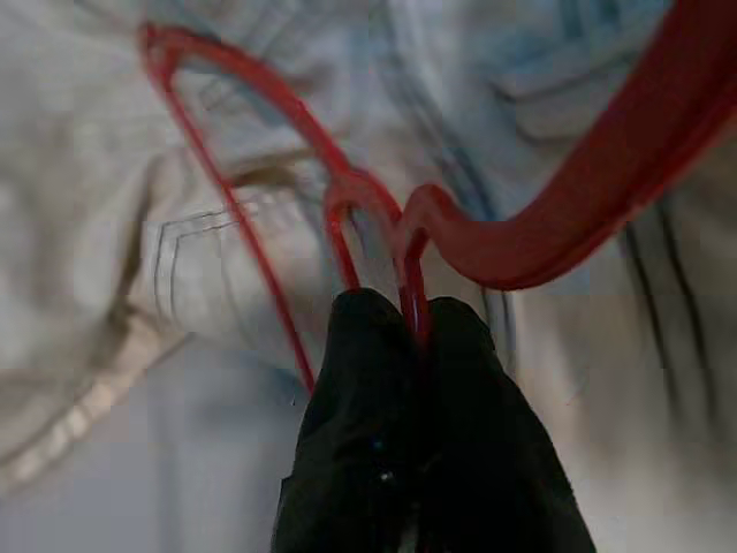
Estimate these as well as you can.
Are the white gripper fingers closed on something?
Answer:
Yes, but the fingers are black, not white.
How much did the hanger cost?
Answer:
The photo can't show what the hanger cost.
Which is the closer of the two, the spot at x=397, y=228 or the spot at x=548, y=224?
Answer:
the spot at x=548, y=224
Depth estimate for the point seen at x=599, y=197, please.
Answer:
64 mm
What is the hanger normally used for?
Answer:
Hanging up clothes.
